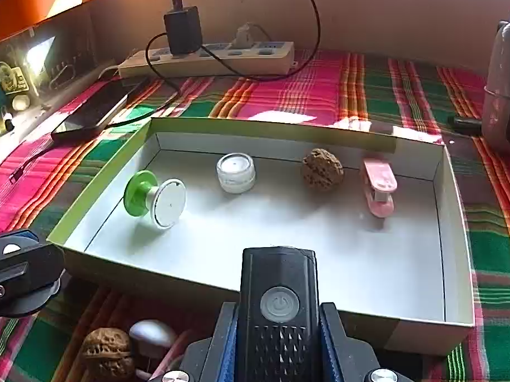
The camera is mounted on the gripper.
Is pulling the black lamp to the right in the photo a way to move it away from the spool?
Yes.
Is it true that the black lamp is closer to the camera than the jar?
Yes.
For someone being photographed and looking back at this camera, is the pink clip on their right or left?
Left.
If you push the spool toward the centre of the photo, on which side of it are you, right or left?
Left.
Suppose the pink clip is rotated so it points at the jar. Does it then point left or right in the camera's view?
Left.
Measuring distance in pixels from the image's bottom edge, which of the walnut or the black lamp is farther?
The walnut.
